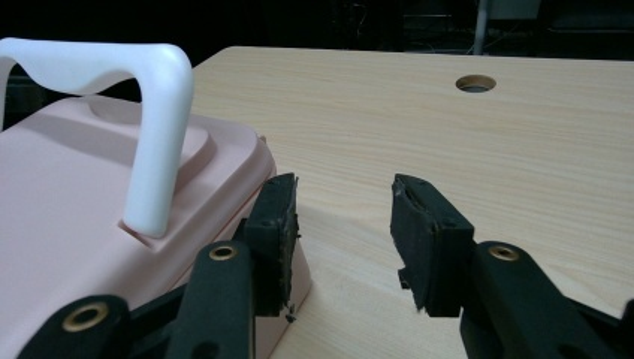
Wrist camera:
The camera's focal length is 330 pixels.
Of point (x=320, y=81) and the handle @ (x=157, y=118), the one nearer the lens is the handle @ (x=157, y=118).
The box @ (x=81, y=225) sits 5.5 inches from the camera.
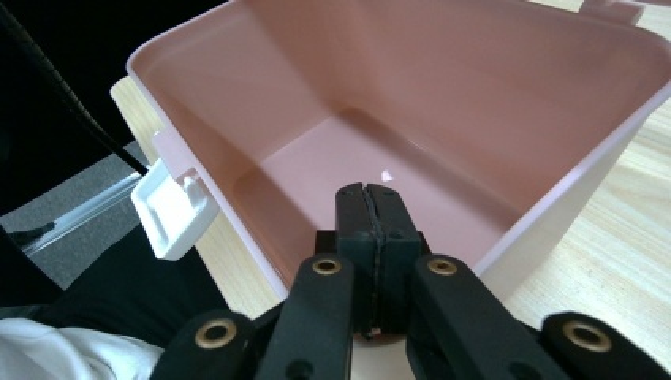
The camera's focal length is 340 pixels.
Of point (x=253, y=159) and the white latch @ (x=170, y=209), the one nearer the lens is the white latch @ (x=170, y=209).
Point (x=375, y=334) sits 3.3 inches from the camera.
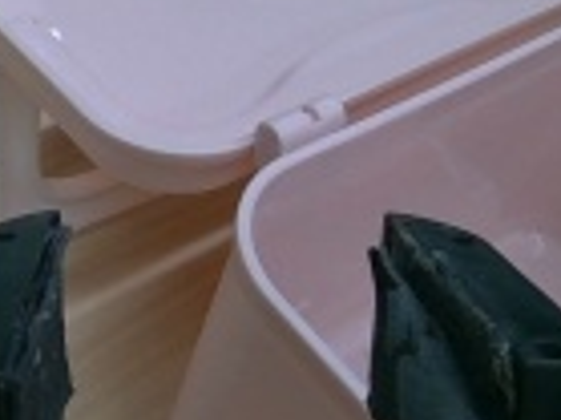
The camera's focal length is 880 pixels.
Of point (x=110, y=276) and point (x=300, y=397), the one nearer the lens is point (x=300, y=397).
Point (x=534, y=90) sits 10.2 inches from the camera.
